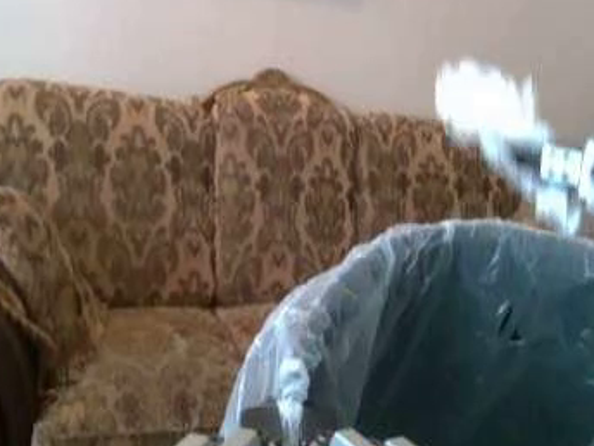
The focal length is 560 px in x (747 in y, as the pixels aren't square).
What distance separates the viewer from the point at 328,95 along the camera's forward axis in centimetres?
236.9

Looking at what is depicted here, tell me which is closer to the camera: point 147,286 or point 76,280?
point 76,280

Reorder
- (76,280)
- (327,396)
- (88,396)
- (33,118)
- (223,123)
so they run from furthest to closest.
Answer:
1. (223,123)
2. (33,118)
3. (76,280)
4. (88,396)
5. (327,396)

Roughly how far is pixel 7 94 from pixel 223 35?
32.69 inches

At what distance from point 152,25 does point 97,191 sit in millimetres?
583

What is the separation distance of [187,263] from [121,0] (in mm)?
776

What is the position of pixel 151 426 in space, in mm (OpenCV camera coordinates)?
(-333, 342, 1240)

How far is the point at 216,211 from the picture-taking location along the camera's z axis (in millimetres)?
1914

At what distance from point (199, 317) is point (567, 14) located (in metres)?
2.117

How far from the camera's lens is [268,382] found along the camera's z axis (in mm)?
221

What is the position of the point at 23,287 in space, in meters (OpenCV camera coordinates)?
(-0.643, 0.112, 1.266)

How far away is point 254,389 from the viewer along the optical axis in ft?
0.740

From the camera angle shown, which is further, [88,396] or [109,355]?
[109,355]

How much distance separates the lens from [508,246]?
0.287 m

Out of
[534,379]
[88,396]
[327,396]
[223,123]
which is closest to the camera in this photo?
[327,396]

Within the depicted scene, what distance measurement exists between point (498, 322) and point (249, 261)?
166.4 centimetres

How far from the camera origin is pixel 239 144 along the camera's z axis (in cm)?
195.5

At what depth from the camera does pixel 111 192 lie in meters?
1.760

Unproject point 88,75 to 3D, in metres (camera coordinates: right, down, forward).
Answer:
(-0.762, -0.405, 1.992)

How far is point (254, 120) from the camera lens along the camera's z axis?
1980 mm

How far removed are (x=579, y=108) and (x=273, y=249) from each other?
178.6cm

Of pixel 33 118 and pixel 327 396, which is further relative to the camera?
pixel 33 118

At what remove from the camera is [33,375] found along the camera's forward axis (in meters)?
1.223
